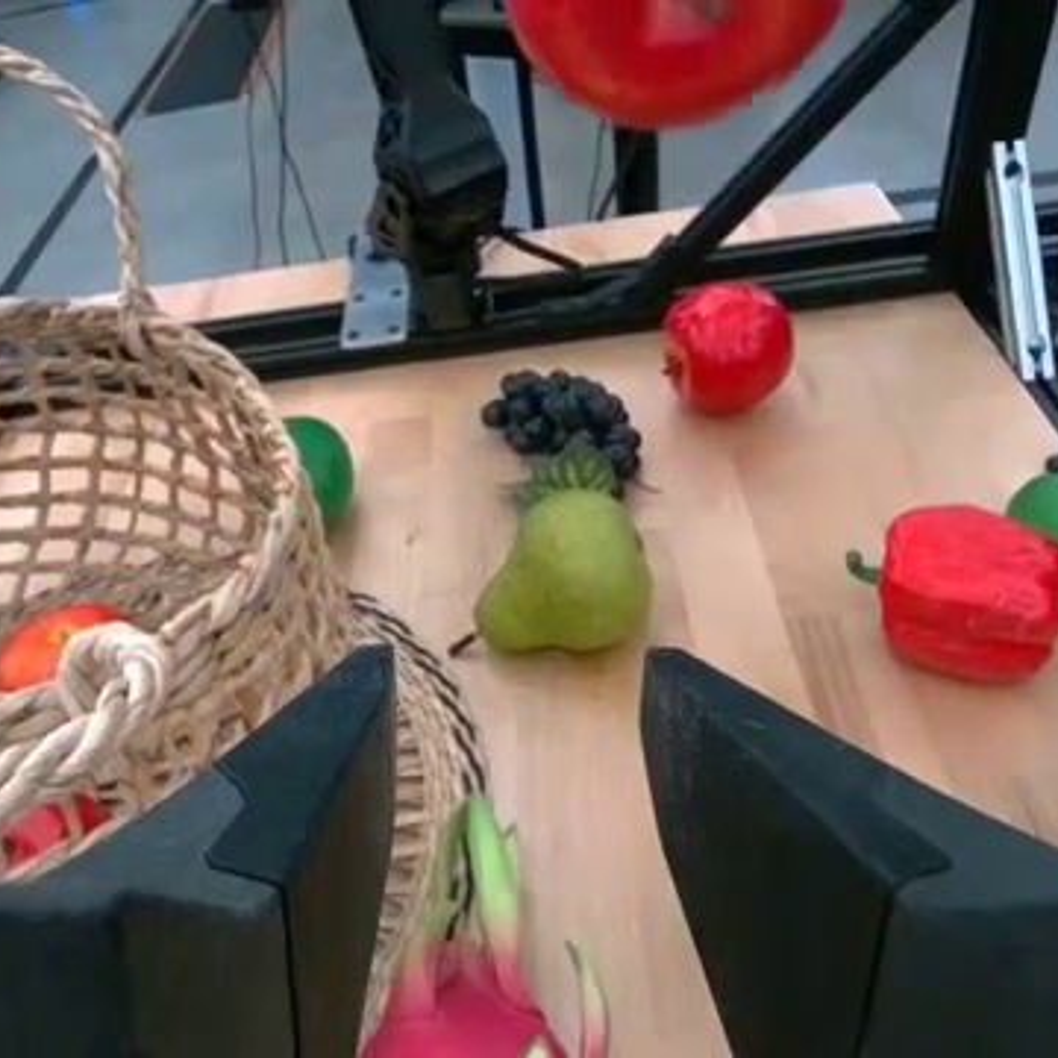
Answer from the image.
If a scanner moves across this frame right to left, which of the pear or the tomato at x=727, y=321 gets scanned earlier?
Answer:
the tomato
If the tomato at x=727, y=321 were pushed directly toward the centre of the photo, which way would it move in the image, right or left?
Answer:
left
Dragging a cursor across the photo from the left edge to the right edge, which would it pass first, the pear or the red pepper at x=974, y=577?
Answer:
the pear
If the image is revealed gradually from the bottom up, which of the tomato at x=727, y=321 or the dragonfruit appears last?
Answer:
the tomato
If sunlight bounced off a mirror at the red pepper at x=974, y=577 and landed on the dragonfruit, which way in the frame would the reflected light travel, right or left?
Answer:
left
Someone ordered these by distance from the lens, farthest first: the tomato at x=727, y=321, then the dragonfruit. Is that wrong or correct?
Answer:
correct
